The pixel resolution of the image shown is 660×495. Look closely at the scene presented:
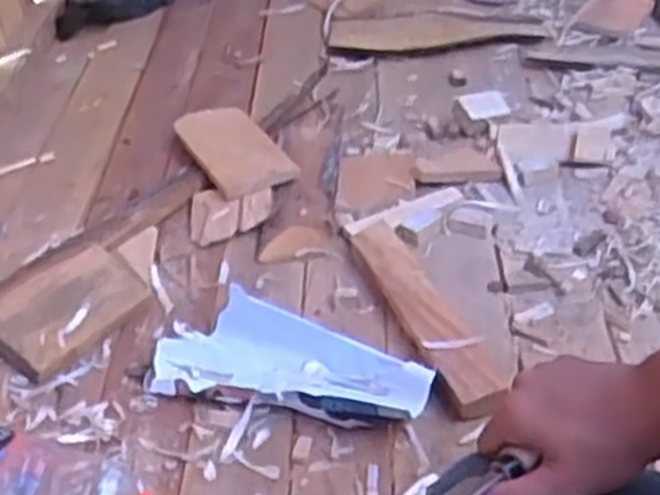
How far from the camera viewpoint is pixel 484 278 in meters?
1.00

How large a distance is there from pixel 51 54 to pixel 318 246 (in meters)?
0.70

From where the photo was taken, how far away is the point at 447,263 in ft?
3.32

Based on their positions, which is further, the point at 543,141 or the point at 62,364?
the point at 543,141

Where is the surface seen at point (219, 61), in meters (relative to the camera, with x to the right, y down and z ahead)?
(-0.177, -0.299, 1.501)

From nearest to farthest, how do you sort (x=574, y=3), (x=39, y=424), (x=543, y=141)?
(x=39, y=424) → (x=543, y=141) → (x=574, y=3)

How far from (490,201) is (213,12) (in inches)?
29.40

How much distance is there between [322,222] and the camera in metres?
1.08

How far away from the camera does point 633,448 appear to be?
532mm

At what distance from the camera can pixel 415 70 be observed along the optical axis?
1405mm

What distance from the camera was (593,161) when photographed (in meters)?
1.15

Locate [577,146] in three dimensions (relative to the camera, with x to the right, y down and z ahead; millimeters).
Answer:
(309, -126, 1170)

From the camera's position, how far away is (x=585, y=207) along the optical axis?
1096 millimetres

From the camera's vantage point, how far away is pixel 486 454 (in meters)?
0.58

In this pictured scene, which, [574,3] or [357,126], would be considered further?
[574,3]

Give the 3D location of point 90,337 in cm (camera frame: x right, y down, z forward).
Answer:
(-24.2, 9.1, 94.8)

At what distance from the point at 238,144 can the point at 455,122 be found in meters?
0.30

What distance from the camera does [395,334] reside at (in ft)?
3.07

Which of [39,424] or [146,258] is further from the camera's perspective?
[146,258]

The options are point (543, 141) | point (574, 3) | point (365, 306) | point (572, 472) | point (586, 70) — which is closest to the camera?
point (572, 472)

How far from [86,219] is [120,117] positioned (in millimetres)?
251

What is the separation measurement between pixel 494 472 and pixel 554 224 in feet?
1.87

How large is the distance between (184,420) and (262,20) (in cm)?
93.0
